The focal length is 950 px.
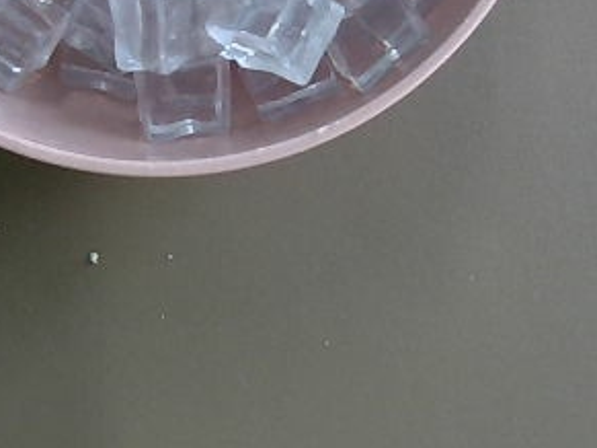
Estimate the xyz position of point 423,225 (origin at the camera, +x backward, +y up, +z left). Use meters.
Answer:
(-0.327, 0.000, -0.043)

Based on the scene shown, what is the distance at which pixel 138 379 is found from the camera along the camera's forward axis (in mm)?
322

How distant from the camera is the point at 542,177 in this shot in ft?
1.080

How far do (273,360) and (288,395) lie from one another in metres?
0.013

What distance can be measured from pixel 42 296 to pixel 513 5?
0.189 meters

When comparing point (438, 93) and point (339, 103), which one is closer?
point (339, 103)

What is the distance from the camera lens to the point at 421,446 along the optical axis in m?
0.329

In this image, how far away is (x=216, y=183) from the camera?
1.056ft

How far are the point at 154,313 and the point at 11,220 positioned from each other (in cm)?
5.8

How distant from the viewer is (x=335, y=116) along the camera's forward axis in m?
0.231

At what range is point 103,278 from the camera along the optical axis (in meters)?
0.321

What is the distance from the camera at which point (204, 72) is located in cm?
26.8

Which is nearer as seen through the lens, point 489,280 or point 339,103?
point 339,103

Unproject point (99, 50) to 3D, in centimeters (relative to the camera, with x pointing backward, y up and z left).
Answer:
(-27.0, 5.0, 5.7)

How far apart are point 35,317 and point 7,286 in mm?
14

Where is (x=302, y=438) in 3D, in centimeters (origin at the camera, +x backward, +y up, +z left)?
(-32.6, -7.4, -0.1)

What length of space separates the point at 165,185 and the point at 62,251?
0.041 m

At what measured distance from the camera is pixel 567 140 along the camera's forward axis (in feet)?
1.080

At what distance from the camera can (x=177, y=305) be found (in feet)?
1.058

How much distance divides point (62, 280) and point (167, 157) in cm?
10.4
